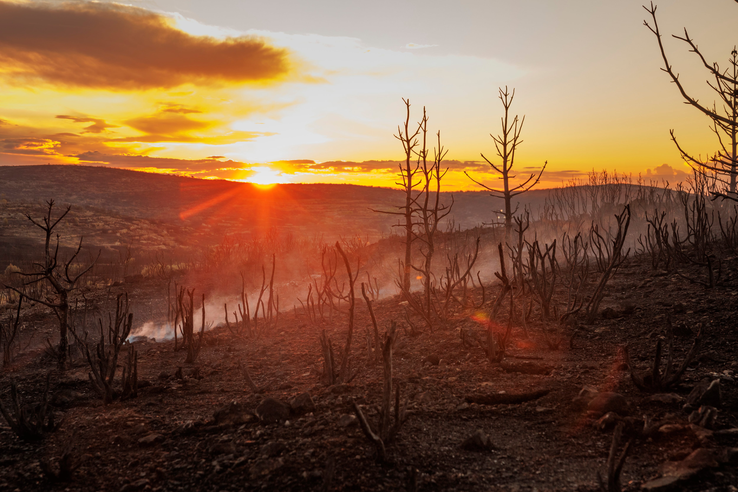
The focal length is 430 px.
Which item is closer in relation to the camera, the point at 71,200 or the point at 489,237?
the point at 489,237

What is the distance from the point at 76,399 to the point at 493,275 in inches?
531

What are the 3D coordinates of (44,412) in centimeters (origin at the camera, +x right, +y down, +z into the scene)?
(-291, 150, 382)

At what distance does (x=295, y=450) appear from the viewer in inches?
121

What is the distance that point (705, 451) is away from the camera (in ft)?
8.36

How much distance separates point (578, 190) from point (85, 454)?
42.4 m

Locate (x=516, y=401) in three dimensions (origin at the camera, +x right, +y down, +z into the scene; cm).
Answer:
(132, 139, 381)

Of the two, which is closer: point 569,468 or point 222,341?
point 569,468

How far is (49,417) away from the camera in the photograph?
388 centimetres

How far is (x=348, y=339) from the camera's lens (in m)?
4.44

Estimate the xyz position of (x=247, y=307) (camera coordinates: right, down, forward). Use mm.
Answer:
(-2573, 1301, 9000)

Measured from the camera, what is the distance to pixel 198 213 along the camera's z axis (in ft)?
189

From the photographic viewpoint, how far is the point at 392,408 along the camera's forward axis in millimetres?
3695

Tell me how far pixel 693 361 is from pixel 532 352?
1.61m

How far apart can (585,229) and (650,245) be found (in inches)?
637

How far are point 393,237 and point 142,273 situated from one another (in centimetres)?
1170

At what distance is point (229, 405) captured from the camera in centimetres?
389

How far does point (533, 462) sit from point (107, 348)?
9.00 m

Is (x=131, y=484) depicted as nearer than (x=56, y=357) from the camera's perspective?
Yes

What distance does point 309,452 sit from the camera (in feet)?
9.94

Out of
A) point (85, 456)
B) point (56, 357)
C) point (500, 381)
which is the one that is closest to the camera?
point (85, 456)

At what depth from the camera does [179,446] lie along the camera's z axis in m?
3.40

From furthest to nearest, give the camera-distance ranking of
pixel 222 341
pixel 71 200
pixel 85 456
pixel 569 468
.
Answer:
pixel 71 200 > pixel 222 341 > pixel 85 456 > pixel 569 468
